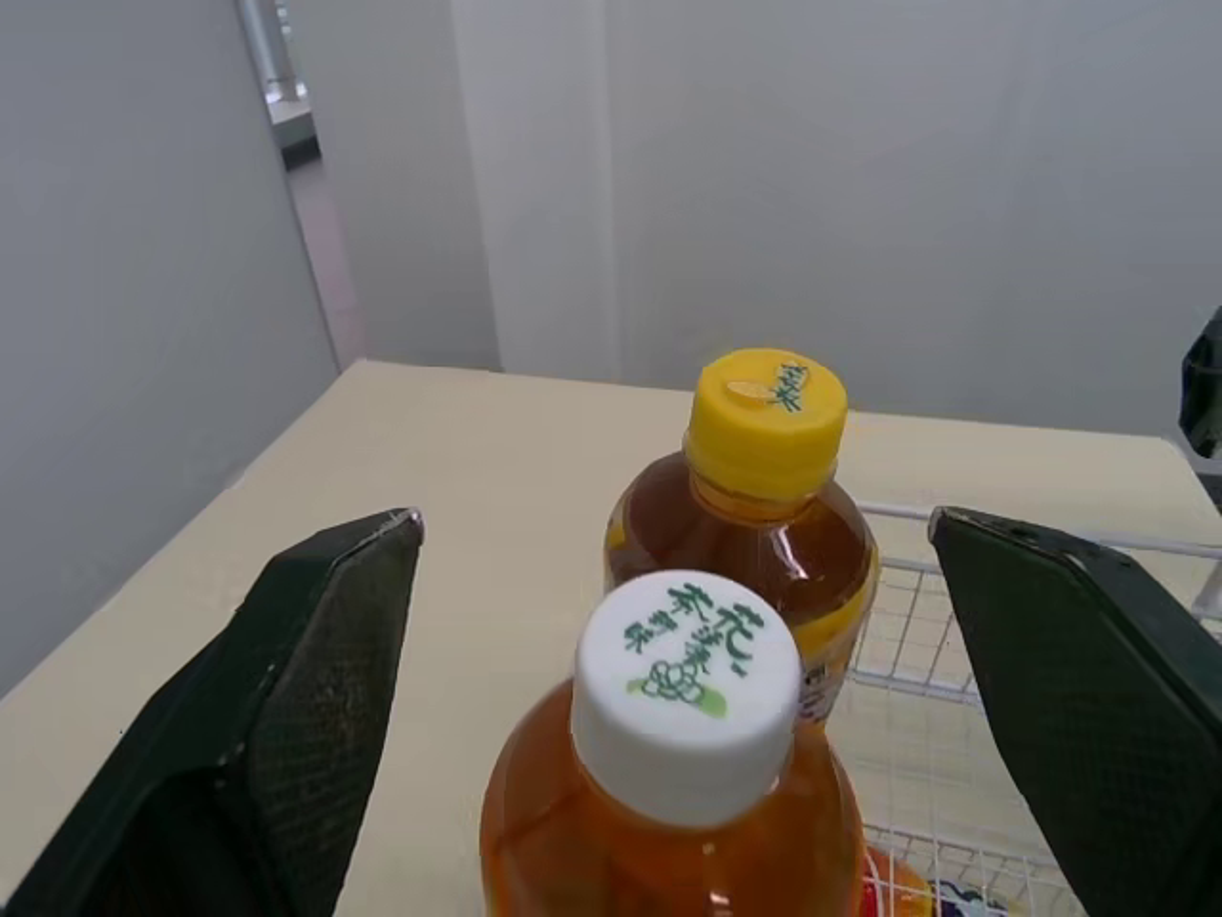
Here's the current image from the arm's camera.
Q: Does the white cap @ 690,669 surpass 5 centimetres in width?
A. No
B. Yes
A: A.
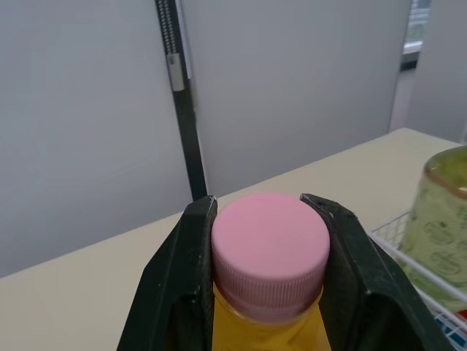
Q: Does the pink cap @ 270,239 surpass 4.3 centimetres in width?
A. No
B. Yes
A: A.
